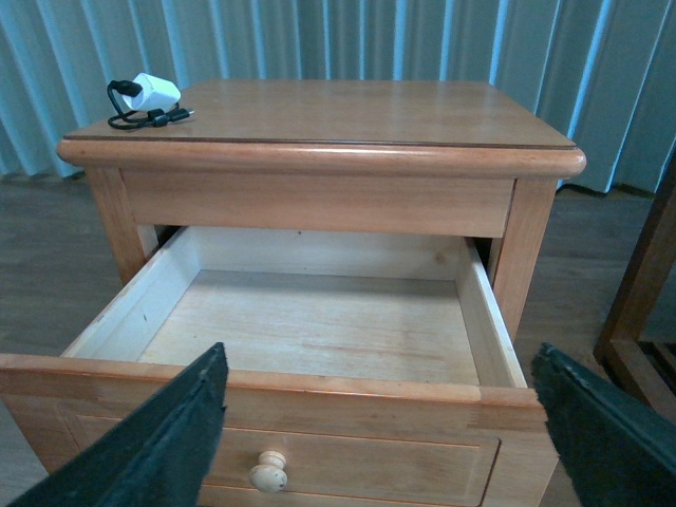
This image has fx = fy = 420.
> Please report the left/right offset of the drawer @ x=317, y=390 from the gripper. Roughly is fine.
left 21 mm
> gripper-frame offset to the pale round knob? Roughly is fine.
left 54 mm, down 188 mm, forward 90 mm
> For alignment with the charger, is a left correction of the hand required? Write 1 for yes and 0 for no.
1
> What is the forward (approach-axis) distance from the jaw tips to the drawer? Roughly is fine.
about 104 mm
> I want to know how far the charger is from the camera. Roughly is fine.
about 411 mm
